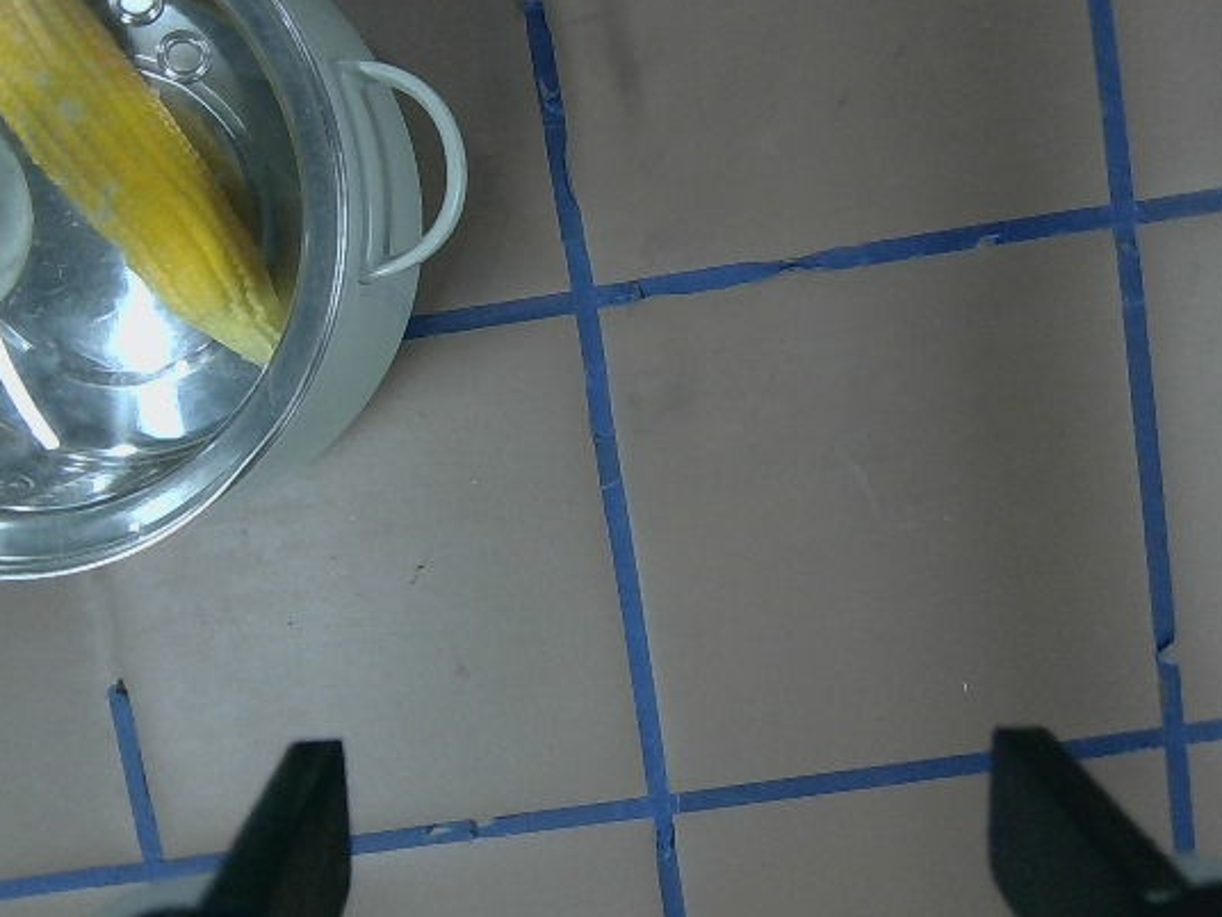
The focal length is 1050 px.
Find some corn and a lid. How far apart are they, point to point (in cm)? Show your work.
Corn: at (35, 49), depth ~ 37.1 cm
Lid: at (90, 112), depth ~ 37.4 cm
Gap in the image plane ~ 2.9 cm
Depth gap = 37.4 - 37.1 = 0.3 cm
Distance = sqrt(gap in the image plane**2 + depth gap**2) = sqrt(2.9**2 + 0.3**2) = 2.9 cm
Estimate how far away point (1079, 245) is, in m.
0.460
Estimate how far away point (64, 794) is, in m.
0.504
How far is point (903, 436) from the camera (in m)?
0.471
